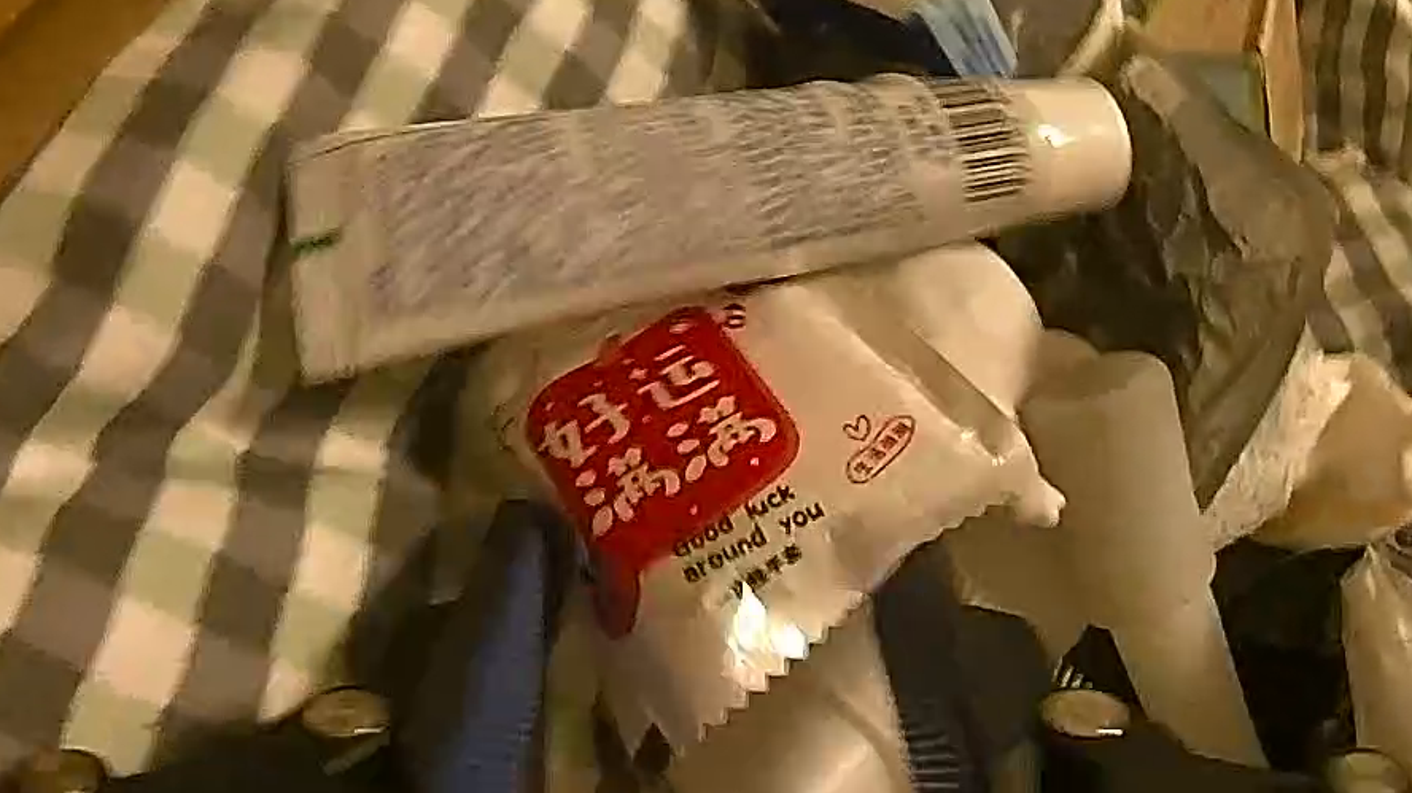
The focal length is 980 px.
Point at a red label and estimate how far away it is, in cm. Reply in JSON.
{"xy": [732, 483], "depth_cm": 11.3}
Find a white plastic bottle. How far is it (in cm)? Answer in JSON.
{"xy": [827, 762], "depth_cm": 12.1}
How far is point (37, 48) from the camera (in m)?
0.088
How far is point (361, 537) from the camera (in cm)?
11.5
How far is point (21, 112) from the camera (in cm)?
9.2
